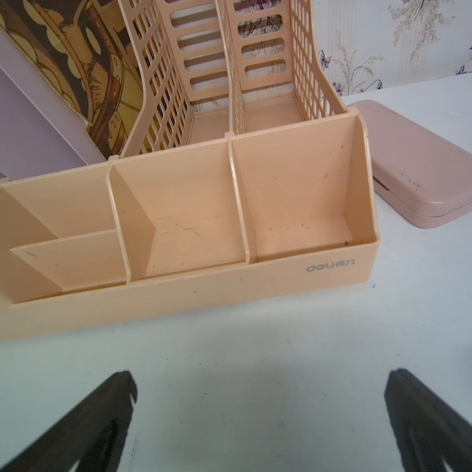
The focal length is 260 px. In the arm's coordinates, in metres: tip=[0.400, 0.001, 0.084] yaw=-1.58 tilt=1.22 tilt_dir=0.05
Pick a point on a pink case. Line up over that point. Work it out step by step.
Pink case: pixel (435, 182)
Where the gripper would land: (282, 422)
Gap right in the picture ≈ 0.131 m
Gap up in the picture ≈ 0.139 m
Picture right, in the arm's axes = (cos(yaw), sin(yaw)) = (cos(-1.58), sin(-1.58)) = (-0.009, -1.000)
Picture up, in the arm's axes = (-sin(yaw), cos(yaw)) = (1.000, -0.009)
Move = gap right × picture right + gap up × picture up = 0.131 × (-0.009, -1.000) + 0.139 × (1.000, -0.009) = (0.138, -0.132) m
New position = tip + move = (0.400, 0.001) + (0.138, -0.132) = (0.538, -0.131) m
Length of the move = √(0.138² + (-0.132)²) = 0.191 m
Lined up already (within 0.02 m)? 0.191 ≥ 0.02, so no
